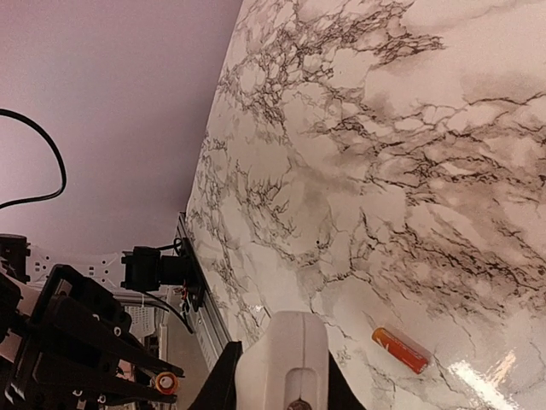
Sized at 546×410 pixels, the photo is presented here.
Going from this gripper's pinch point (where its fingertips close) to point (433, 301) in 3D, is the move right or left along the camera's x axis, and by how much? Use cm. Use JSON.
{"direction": "right", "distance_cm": 9.6}

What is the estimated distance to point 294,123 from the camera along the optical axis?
1.021ft

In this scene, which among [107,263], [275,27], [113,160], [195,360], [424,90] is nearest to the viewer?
[424,90]

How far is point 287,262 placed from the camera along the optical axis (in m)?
0.291

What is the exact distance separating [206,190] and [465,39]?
0.510 m

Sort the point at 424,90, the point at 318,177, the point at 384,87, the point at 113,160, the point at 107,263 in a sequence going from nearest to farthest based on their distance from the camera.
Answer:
the point at 424,90 < the point at 384,87 < the point at 318,177 < the point at 107,263 < the point at 113,160

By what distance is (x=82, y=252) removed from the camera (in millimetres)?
698

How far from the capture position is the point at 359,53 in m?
0.228

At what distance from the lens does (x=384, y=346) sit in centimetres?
16.2

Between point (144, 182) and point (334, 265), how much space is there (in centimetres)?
60.1

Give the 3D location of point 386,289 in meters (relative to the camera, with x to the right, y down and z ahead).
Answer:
(0.081, 0.058, 0.181)

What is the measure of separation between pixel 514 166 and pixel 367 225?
4.44 inches

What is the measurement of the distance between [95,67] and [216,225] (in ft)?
1.531

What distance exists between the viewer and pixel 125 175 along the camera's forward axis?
0.673 m

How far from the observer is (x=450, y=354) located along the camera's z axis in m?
0.129

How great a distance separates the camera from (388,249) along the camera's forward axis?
185 millimetres

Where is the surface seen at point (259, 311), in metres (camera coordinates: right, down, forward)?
(-0.008, 0.127, 0.329)

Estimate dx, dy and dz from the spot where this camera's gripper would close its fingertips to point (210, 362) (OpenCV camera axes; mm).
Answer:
(-100, 227, 362)

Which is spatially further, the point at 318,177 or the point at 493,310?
the point at 318,177

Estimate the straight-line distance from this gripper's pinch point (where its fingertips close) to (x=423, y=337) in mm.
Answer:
112

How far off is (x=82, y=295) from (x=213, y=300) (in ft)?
1.059

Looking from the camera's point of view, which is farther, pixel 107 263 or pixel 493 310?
pixel 107 263

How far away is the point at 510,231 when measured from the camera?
0.113 metres

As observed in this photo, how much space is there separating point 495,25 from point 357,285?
0.664ft

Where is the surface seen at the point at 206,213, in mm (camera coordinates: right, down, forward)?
(-114, 21, 557)

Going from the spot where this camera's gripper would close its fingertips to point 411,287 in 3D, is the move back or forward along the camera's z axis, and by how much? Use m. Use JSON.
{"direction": "forward", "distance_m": 0.070}

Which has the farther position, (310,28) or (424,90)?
(310,28)
